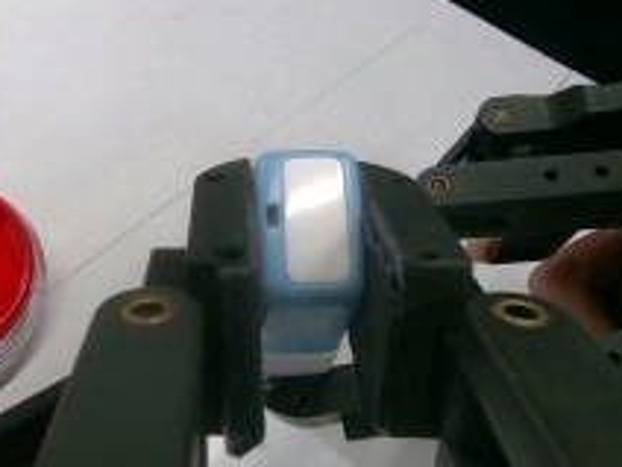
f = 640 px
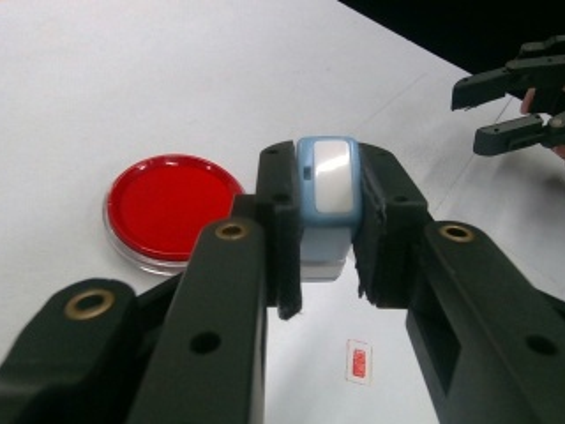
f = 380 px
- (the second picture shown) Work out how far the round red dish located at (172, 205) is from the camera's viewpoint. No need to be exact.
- 22 centimetres
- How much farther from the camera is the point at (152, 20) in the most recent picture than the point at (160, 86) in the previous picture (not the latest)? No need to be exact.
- 8 centimetres
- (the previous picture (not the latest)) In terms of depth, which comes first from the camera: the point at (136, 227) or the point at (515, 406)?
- the point at (515, 406)
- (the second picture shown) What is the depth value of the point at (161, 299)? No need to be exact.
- 8 centimetres
